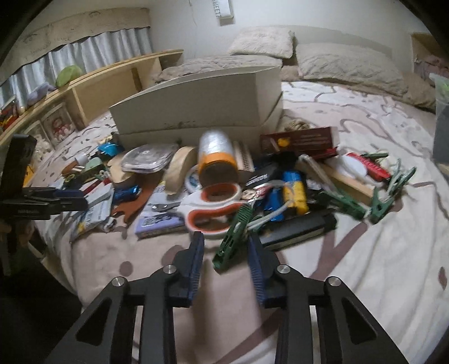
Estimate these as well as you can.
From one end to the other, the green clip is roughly 55 millimetres.
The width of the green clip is 15 millimetres.
